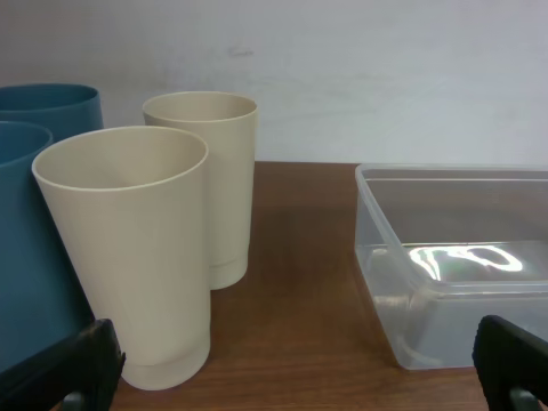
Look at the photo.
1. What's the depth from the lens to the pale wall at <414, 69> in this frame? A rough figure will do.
56 centimetres
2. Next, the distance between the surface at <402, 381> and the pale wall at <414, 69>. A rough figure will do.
47 centimetres
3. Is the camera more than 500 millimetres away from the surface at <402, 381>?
no
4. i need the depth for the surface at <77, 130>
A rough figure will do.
29 centimetres
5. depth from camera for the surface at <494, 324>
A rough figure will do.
8 centimetres
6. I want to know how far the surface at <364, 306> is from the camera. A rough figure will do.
34 centimetres
